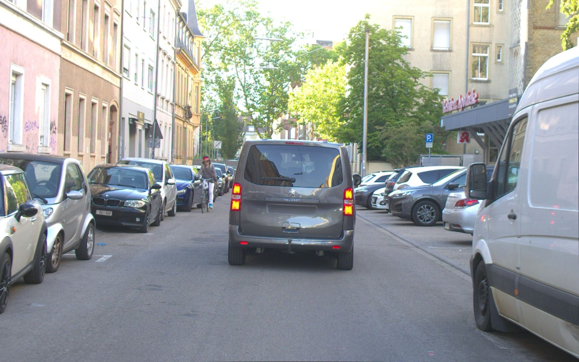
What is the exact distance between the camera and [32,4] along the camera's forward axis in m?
25.8

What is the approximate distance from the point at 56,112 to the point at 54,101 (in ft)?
0.96

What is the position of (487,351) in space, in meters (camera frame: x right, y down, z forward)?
(1.69, 1.46, 8.72)

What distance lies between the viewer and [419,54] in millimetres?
67201

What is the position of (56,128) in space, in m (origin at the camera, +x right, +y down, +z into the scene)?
(-6.49, -1.35, 29.05)

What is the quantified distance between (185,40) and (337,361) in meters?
57.8

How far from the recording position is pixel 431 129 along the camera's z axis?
2426 inches

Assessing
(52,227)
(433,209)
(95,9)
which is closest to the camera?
(52,227)

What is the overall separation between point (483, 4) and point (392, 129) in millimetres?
13594

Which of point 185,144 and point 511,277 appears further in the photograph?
point 185,144

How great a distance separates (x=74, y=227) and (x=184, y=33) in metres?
51.0

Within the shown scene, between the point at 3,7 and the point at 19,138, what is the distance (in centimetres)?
370

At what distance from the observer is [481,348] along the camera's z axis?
8886 mm

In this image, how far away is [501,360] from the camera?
8261 millimetres

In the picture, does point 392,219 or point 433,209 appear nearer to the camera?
point 433,209

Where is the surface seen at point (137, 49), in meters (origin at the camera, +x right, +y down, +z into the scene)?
(-6.49, -5.51, 44.75)

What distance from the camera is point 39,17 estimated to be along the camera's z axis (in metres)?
26.0

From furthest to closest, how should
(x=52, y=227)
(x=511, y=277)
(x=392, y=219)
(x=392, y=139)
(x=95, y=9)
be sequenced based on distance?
(x=392, y=139) > (x=95, y=9) > (x=392, y=219) > (x=52, y=227) > (x=511, y=277)

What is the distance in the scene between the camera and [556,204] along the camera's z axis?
305 inches

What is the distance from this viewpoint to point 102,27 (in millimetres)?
36473

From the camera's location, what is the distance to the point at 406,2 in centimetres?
6712

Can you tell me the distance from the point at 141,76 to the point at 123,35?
4.66m

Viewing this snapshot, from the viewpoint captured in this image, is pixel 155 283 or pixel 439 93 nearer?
pixel 155 283
